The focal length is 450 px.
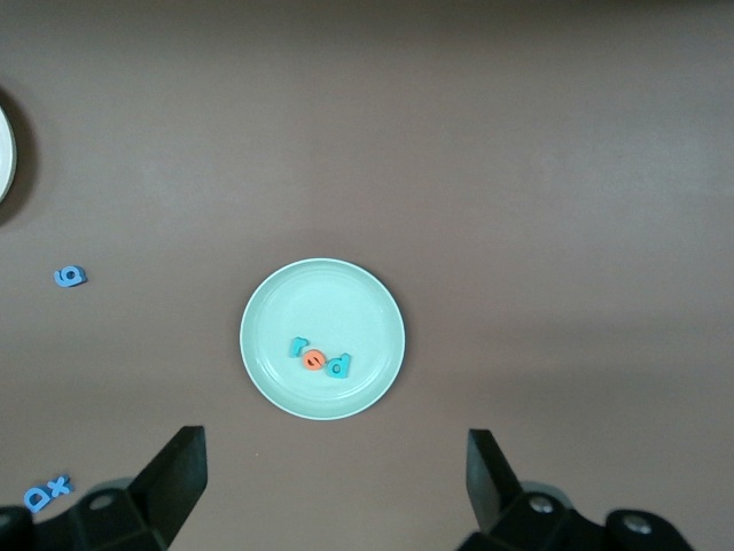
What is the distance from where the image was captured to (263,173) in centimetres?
54.3

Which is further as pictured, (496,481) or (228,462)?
(228,462)

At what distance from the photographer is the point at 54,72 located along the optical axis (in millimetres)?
537

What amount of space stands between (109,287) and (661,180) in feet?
2.287

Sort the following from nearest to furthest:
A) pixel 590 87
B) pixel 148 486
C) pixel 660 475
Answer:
pixel 148 486
pixel 590 87
pixel 660 475

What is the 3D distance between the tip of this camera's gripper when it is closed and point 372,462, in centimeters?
44.8

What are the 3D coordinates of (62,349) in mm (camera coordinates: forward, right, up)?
(568, -397, -93)

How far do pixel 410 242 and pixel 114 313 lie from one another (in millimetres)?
387

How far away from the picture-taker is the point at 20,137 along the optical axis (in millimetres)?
544

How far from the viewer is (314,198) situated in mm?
544

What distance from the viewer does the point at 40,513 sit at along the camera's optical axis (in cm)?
58.8

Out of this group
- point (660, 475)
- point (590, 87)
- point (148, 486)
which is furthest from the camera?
point (660, 475)

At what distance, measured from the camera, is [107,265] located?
0.557 m

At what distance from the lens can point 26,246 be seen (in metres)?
0.557

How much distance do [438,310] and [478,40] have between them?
1.071ft

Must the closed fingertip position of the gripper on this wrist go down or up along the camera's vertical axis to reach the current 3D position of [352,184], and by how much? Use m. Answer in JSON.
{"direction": "up", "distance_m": 0.173}

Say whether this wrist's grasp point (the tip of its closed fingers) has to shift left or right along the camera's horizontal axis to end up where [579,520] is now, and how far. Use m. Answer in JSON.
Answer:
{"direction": "right", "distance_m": 0.061}

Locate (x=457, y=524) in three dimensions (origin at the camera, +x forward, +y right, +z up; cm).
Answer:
(57.8, 11.4, -32.4)

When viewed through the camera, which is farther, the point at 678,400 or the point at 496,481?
the point at 678,400

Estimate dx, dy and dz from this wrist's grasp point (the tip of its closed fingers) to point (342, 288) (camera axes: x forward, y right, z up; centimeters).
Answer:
(38.3, -2.3, 4.6)

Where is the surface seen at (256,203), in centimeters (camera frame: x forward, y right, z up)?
(54.6, -14.0, 9.0)

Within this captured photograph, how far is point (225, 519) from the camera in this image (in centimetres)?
58.7

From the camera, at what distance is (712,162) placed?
530 mm

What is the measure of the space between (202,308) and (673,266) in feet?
1.934

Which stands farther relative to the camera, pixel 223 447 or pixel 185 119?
pixel 223 447

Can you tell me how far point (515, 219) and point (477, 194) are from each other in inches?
2.20

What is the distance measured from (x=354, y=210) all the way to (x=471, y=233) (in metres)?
0.146
